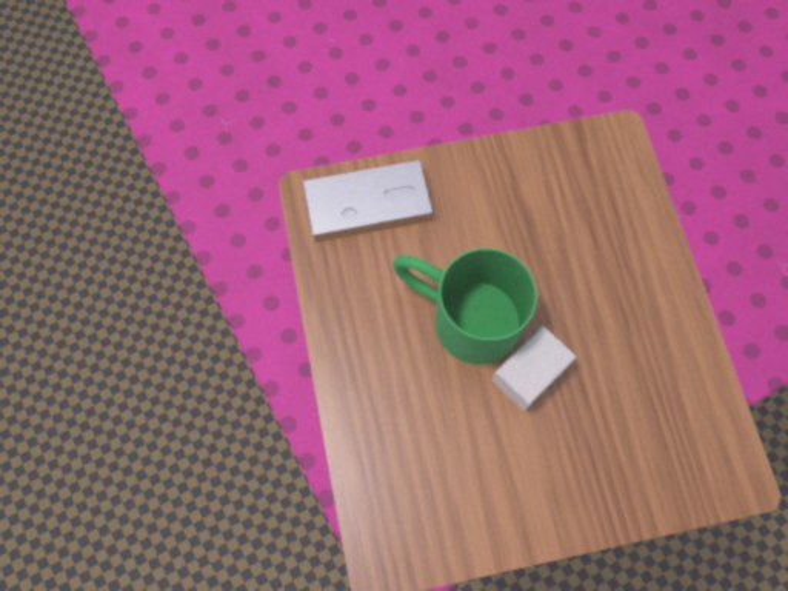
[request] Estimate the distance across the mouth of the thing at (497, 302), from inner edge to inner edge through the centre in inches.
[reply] ~2.6 inches.
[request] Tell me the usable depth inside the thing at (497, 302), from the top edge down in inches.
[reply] ~2.6 inches.
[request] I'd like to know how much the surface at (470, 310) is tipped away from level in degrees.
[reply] ~0°.
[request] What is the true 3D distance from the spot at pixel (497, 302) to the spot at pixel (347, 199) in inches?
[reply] ~5.9 inches.
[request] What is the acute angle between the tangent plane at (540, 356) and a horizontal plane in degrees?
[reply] ~0°.
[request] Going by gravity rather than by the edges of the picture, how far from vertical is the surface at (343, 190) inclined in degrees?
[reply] ~90°.
